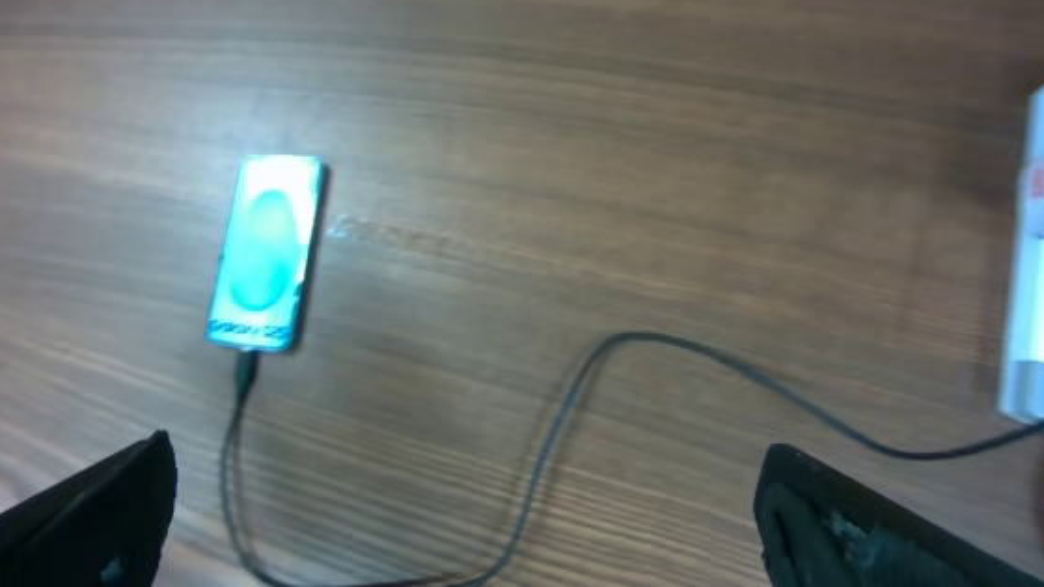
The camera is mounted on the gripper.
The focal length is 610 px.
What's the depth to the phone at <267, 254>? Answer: Approximately 45.0 cm.
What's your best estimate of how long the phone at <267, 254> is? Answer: Roughly 14.7 cm.
